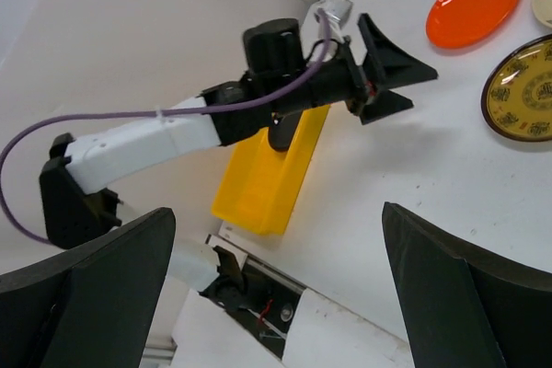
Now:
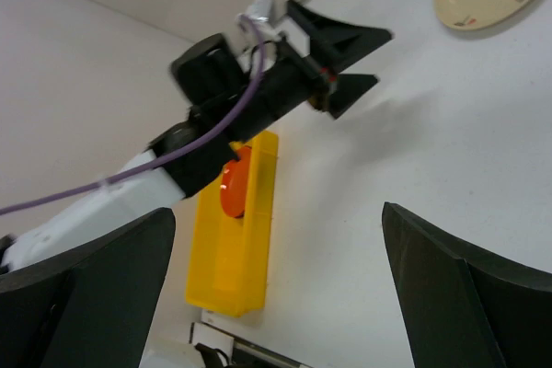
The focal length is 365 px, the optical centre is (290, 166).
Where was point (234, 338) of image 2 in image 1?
[247, 254]
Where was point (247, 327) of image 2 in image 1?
[262, 248]
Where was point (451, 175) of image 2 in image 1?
[497, 158]
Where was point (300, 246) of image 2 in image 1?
[333, 189]
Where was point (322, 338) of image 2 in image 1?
[333, 269]
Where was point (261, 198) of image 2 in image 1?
[307, 139]
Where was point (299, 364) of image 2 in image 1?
[305, 287]
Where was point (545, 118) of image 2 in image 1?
out of view
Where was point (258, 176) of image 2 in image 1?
[309, 118]
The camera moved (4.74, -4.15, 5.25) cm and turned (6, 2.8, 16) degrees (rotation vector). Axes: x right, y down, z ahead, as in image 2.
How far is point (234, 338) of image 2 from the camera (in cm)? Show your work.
Same point in image 1: (247, 254)
Lens distortion: small
With the camera's turn undone = (247, 254) rotated by (-6, -2.8, -16) degrees = (260, 307)
Shift in y = 307 - 338 = -31 px
Pixels from centre = 307 - 166 = 141 px
Depth = (focal length * move down - pixels from centre * move ahead) / shift = (365 * (-4.15) - 141 * 5.25) / (-31) = (-1514.75 - 740.25) / (-31) = -2255 / (-31) = 72.7 cm
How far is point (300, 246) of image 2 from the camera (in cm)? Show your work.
Same point in image 1: (333, 189)
Lens distortion: small
With the camera's turn undone = (333, 189) rotated by (-6, -2.8, -16) degrees = (326, 217)
Shift in y = 217 - 246 = -29 px
Pixels from centre = 217 - 166 = 51 px
Depth = (focal length * move down - pixels from centre * move ahead) / shift = (365 * (-4.15) - 51 * 5.25) / (-29) = (-1514.75 - 267.75) / (-29) = -1782.5 / (-29) = 61.5 cm
